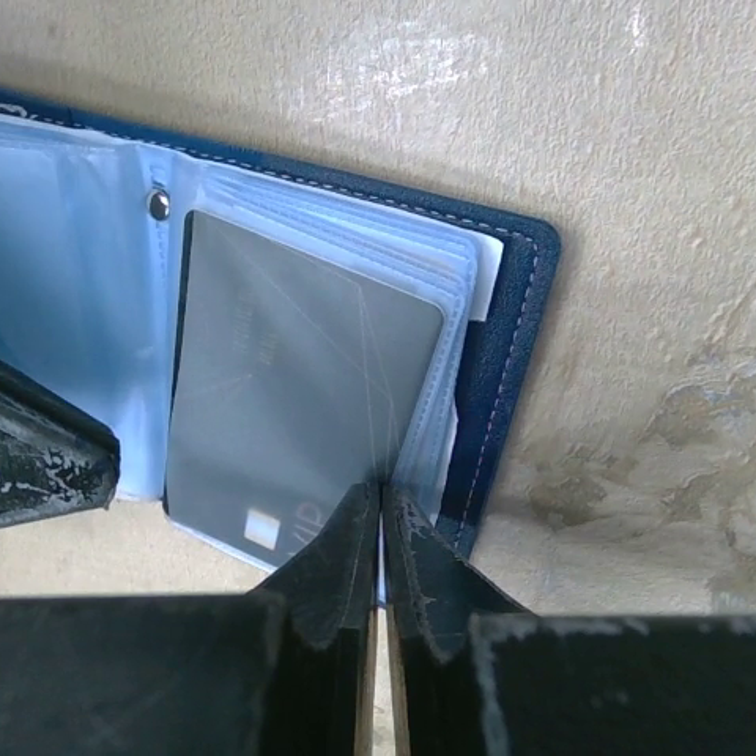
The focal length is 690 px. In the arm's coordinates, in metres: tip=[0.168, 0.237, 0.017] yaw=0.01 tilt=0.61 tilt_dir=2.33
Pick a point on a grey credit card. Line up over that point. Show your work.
Grey credit card: at (307, 339)
Going straight down, the gripper lands at: (405, 484)
Gap right in the image ≈ -0.018 m
Gap up in the image ≈ 0.035 m
Image right, in the arm's axes = (cos(yaw), sin(yaw)) = (cos(0.01), sin(0.01)) = (1.000, 0.010)
Image up, in the arm's axes = (-sin(yaw), cos(yaw)) = (-0.010, 1.000)
Move = gap right · image right + gap up · image up = -0.018 · (1.000, 0.010) + 0.035 · (-0.010, 1.000) = (-0.018, 0.035) m
Target = tip + move = (0.168, 0.237) + (-0.018, 0.035) = (0.150, 0.272) m
Distance to move = √((-0.018)² + 0.035²) = 0.039 m
Lined up before moving (within 0.02 m)? 0.039 ≥ 0.02, so no
